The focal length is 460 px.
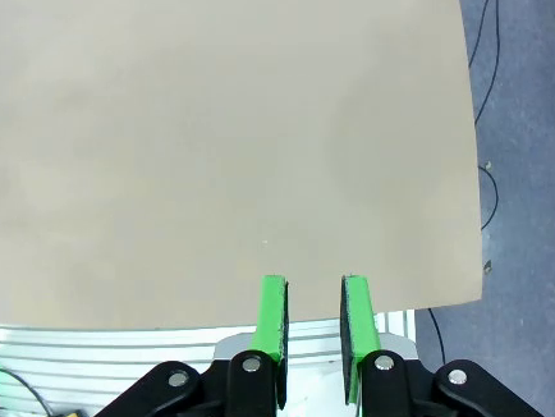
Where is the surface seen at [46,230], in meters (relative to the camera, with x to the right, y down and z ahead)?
(-0.318, 0.033, 0.585)

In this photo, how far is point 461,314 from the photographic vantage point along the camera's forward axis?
4.778 feet

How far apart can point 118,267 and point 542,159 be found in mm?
1384

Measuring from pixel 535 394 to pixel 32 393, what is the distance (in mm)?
1643

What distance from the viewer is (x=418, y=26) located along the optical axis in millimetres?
530

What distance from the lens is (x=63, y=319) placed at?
1.953 ft

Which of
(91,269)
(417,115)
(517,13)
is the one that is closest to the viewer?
(417,115)

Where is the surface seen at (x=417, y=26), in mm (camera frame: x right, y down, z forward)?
(174, -227, 530)

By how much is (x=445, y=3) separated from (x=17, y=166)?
0.619 meters

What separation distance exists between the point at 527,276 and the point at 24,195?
1501mm

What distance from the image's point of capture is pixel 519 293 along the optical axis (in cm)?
143.7

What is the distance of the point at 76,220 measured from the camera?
581 mm

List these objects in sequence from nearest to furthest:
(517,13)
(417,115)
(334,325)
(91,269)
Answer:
1. (417,115)
2. (91,269)
3. (334,325)
4. (517,13)

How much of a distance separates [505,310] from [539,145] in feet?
1.899

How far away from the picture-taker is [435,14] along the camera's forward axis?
1.731 ft

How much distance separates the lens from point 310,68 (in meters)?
0.544

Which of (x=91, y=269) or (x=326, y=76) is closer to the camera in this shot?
(x=326, y=76)

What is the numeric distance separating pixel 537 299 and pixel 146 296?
1394 mm

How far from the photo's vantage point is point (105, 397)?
752mm

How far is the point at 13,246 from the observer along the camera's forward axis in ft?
1.939

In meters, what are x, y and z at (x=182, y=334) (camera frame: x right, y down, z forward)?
(-0.156, 0.206, 0.729)

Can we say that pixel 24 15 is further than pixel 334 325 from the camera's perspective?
No

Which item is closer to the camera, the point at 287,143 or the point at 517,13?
the point at 287,143
